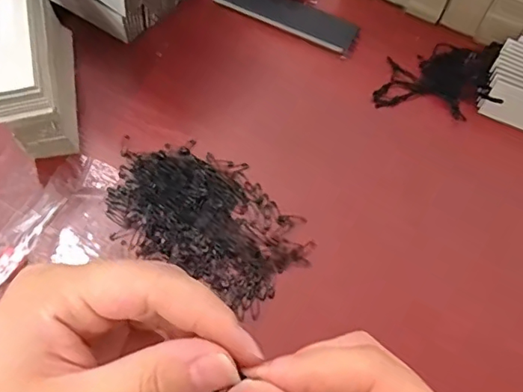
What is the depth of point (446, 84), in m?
0.424
